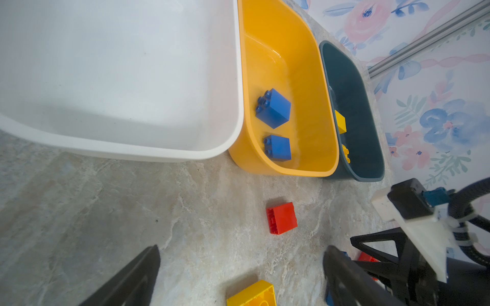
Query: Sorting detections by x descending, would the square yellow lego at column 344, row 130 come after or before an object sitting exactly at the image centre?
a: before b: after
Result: a
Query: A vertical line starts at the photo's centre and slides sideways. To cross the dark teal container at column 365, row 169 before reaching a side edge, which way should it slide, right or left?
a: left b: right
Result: b
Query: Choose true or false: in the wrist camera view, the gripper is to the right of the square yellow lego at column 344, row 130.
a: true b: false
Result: b
